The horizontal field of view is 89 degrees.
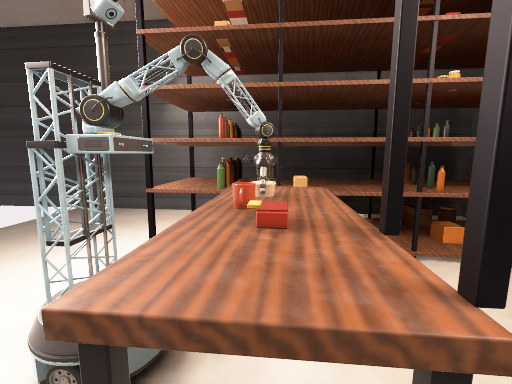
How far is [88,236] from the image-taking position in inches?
48.42

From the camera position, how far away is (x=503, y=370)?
301mm

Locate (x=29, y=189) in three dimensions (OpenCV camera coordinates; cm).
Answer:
(-435.7, -4.8, 499.6)

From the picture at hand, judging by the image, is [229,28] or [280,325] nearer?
[280,325]

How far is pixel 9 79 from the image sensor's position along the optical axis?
15.477 ft

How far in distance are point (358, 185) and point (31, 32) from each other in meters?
5.999

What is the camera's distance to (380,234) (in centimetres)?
68.1

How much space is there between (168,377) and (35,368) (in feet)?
1.767

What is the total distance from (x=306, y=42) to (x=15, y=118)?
17.832 ft

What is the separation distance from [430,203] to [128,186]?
17.294 ft

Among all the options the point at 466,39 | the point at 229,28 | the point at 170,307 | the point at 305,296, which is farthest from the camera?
the point at 466,39

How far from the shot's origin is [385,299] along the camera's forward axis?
0.376m

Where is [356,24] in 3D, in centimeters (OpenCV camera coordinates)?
(87.0, -145.0, 224.8)

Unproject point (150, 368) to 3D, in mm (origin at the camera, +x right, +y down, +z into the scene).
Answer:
(-501, 838, 1233)

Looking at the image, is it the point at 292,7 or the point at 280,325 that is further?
the point at 292,7

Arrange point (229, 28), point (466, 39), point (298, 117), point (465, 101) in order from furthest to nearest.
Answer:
point (298, 117), point (465, 101), point (466, 39), point (229, 28)

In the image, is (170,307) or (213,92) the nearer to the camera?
(170,307)

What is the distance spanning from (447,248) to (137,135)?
4.769 meters

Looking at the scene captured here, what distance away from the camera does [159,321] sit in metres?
0.337

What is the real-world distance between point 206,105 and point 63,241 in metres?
2.551

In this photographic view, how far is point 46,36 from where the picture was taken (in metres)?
4.537

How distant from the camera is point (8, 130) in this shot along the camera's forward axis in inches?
191.45

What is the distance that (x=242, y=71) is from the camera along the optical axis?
3.531 meters
